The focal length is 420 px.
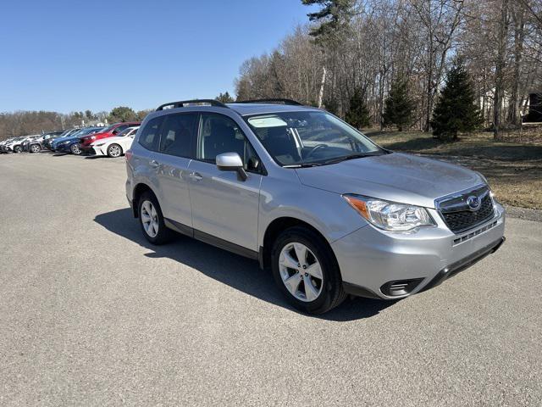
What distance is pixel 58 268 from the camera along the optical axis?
5156 mm

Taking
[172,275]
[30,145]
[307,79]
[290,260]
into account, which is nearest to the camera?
[290,260]

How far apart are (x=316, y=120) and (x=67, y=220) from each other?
5.49 meters

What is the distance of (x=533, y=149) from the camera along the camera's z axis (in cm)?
1591

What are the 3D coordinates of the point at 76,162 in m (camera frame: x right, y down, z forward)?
(-10.24, -2.16, 21.86)

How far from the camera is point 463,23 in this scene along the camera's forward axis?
24094 mm

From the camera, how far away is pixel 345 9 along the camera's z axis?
38281 millimetres

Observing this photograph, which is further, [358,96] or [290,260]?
[358,96]

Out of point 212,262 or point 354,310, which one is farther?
point 212,262

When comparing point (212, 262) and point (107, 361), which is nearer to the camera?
point (107, 361)

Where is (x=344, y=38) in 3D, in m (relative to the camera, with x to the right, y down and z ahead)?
(6.93, -15.59, 39.28)

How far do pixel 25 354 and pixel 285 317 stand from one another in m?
2.10

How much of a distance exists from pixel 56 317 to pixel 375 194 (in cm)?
309

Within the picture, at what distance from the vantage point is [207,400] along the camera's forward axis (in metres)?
2.64

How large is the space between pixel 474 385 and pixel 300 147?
2.52 m

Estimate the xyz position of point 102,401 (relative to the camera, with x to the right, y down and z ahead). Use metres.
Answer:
(-1.09, 1.27, 2.67)

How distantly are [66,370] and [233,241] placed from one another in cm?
188

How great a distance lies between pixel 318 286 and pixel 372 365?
84cm

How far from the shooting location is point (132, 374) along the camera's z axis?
2.94 meters

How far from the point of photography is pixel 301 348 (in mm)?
3172

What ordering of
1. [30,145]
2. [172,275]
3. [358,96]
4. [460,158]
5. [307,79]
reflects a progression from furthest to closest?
1. [307,79]
2. [30,145]
3. [358,96]
4. [460,158]
5. [172,275]

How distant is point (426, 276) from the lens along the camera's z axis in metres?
3.12

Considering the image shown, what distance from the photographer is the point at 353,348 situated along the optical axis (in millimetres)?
3148
